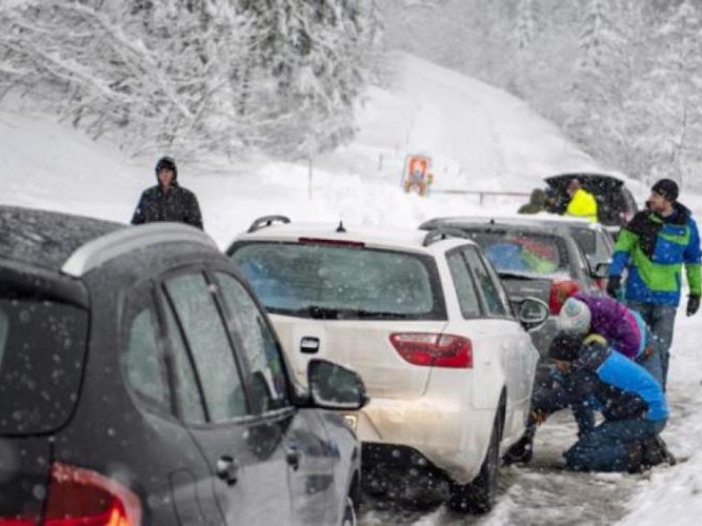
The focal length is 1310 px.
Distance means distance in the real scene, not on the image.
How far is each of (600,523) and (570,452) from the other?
1.62m

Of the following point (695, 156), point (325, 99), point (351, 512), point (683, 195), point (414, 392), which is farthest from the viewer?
point (695, 156)

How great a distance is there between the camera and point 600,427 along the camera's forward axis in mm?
9299

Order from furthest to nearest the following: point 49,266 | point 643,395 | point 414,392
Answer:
1. point 643,395
2. point 414,392
3. point 49,266

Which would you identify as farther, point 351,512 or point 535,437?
point 535,437

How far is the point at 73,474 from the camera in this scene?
104 inches

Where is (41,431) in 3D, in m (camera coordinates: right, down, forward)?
(-0.63, 0.35, 2.69)

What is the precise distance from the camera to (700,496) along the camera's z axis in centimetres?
702

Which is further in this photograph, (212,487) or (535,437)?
(535,437)

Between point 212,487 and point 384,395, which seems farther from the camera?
point 384,395

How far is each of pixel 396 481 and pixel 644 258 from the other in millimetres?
5274

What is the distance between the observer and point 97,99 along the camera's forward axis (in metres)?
23.7

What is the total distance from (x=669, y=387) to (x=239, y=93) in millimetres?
15812

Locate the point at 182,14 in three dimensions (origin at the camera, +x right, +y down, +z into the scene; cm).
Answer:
(-329, -487, 2571)

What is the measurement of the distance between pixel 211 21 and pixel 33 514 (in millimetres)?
26240

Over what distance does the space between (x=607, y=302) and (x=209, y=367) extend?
21.3 ft

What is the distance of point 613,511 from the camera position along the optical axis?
26.1 feet

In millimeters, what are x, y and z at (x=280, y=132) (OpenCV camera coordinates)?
(-2360, -4386, 43989)

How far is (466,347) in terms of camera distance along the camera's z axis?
7.04m

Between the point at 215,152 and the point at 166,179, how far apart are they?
1520cm

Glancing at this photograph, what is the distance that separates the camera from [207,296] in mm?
3638

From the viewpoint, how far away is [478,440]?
7.14m

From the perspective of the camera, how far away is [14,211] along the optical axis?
3.42 m
